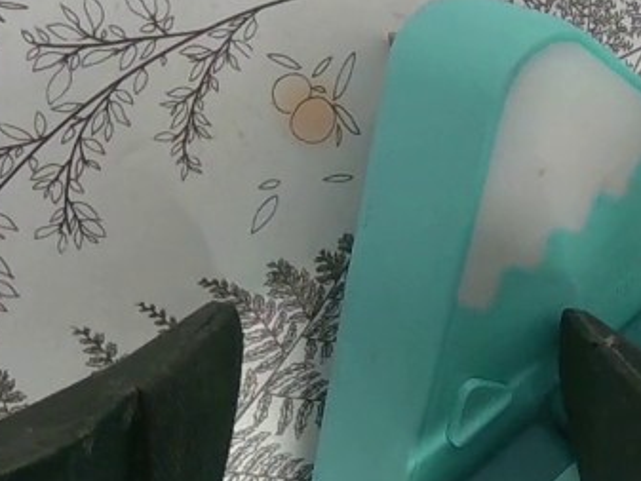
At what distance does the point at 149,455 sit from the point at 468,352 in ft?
0.187

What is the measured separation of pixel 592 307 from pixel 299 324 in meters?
0.064

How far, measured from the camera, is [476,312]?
0.126m

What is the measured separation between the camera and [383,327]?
13.3 cm

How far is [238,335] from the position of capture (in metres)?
0.150

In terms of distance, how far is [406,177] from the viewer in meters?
0.123

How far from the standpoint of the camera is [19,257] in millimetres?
141

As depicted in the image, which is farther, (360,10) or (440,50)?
(360,10)

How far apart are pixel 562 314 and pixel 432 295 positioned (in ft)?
0.103

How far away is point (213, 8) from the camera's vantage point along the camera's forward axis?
0.143m

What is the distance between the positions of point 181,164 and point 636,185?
8.9 centimetres

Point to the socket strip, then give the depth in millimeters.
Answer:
[550, 134], 121 millimeters

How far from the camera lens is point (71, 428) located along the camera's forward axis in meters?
0.089

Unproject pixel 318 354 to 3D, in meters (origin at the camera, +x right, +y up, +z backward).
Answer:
(0.000, -0.026, -0.172)

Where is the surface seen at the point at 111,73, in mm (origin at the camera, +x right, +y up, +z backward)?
(-38, 31, -139)

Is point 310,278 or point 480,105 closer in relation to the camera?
point 480,105

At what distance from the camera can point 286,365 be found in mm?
170
